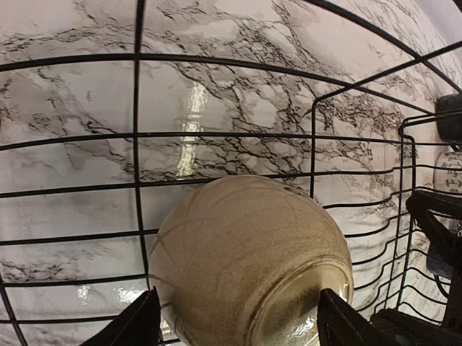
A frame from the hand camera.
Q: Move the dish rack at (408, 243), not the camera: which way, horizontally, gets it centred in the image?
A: left
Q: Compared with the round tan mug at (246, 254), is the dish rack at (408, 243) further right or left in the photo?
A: right
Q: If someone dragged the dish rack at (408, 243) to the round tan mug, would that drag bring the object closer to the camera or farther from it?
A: closer
